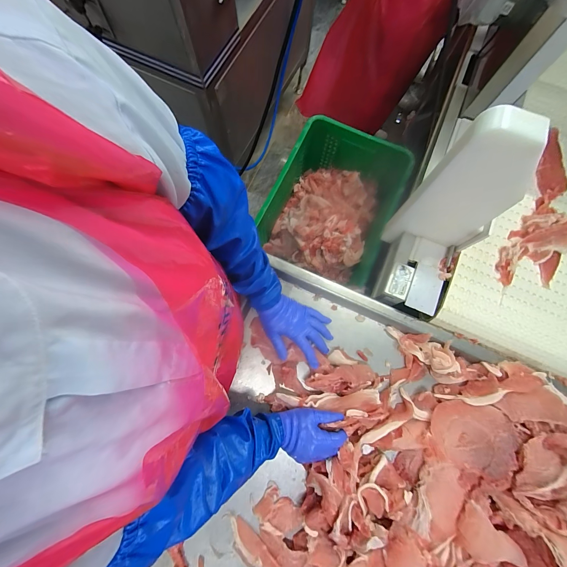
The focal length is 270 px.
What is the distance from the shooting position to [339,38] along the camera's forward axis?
1.061 metres

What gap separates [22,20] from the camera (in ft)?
0.435

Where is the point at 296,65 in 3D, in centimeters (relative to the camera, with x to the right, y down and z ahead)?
(7.6, -123.0, 150.3)

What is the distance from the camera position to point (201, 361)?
259mm

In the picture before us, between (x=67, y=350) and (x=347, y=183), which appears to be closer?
(x=67, y=350)

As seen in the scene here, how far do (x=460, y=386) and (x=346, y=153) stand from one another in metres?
0.770

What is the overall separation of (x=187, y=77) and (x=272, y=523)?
1.216m

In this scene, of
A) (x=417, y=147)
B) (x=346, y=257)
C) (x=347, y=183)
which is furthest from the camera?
(x=417, y=147)

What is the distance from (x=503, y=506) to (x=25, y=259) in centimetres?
80.2

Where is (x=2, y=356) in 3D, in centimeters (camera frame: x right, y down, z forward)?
(-11.9, 3.1, 11.1)

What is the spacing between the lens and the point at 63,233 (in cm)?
14.3

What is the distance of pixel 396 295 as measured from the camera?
586 mm

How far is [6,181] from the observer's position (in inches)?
4.95

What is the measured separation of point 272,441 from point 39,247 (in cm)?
47.0

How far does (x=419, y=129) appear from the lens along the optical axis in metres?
1.234

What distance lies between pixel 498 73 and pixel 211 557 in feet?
3.900

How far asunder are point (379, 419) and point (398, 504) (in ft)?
0.542

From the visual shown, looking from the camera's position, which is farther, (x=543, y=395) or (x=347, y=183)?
(x=347, y=183)

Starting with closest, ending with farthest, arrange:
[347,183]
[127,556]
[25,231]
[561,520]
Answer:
1. [25,231]
2. [127,556]
3. [561,520]
4. [347,183]

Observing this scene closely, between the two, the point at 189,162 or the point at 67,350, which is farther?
the point at 189,162

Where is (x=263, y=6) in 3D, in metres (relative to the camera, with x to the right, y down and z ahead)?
(-0.074, -1.029, 0.985)

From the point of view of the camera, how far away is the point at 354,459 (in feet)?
1.694

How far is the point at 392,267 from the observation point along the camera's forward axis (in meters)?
0.605
